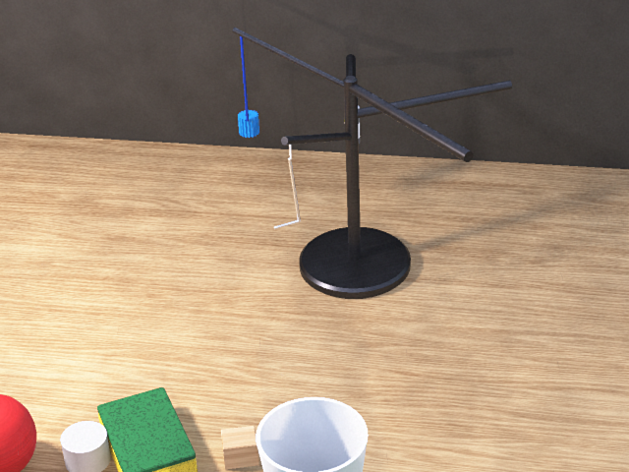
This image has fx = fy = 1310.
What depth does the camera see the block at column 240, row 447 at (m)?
1.18
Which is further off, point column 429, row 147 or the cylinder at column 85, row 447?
point column 429, row 147
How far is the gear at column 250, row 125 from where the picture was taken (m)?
1.39
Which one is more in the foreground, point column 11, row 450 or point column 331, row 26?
point column 11, row 450
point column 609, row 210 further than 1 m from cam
yes
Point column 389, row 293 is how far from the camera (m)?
1.40
